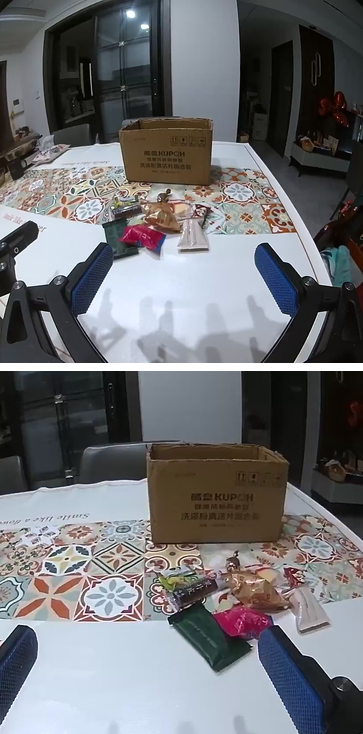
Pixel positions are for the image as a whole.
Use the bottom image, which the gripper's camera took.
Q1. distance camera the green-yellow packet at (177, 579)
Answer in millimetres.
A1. Measured from the camera, the green-yellow packet at (177, 579) is 365 mm away.

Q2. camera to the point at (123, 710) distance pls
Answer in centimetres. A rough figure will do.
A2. Measured from the camera, the point at (123, 710) is 22 cm away.

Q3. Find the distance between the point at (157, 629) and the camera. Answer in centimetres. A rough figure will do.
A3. The depth of the point at (157, 629) is 31 cm.

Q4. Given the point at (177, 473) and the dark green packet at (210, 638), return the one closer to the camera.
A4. Of the point at (177, 473) and the dark green packet at (210, 638), the shallower in depth is the dark green packet at (210, 638).

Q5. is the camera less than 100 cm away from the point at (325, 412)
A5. Nope

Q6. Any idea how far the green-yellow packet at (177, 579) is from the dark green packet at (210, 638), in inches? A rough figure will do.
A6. Going straight from the green-yellow packet at (177, 579) to the dark green packet at (210, 638) covers 4 in.

